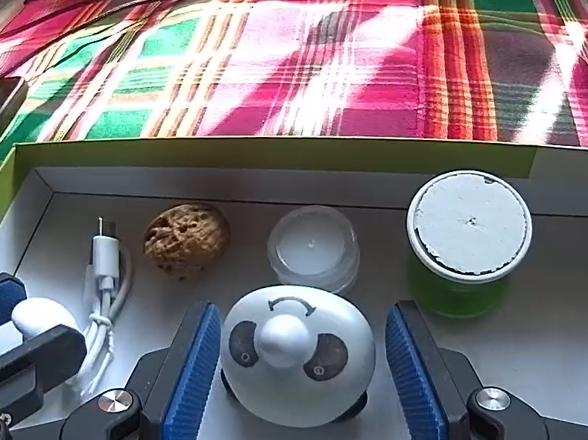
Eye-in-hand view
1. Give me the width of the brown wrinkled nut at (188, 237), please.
2.7 centimeters
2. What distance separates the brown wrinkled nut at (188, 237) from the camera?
13.9 centimeters
